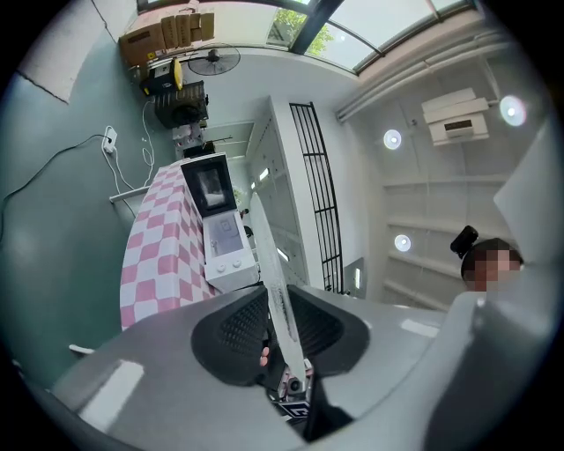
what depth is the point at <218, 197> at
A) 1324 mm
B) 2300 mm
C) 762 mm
C) 762 mm
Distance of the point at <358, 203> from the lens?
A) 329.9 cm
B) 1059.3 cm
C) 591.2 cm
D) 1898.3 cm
A) 329.9 cm
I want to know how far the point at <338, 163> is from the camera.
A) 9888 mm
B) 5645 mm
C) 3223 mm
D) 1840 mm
C) 3223 mm
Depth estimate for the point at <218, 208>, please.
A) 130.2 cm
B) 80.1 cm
B) 80.1 cm
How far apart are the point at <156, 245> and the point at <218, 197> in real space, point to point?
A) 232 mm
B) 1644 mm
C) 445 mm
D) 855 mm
C) 445 mm
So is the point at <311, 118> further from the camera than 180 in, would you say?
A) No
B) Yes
A) No
